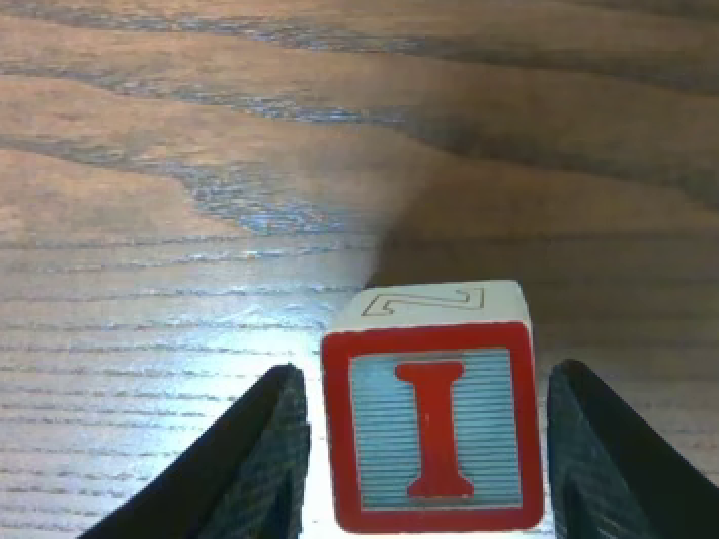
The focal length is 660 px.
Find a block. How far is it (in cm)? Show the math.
Position in the image: (428, 343)
Endpoints: (329, 417), (535, 402)
Apparent size = √((535 − 329)² + (417 − 402)²) = 207 px
Actual size ≈ 2.8 cm
Depth = focal length × actual size ÷ apparent size = 660 × 2.8 ÷ 207 = 8.9 cm
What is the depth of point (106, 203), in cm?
12.6
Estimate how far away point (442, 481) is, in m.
0.089
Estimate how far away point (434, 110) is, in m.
0.120
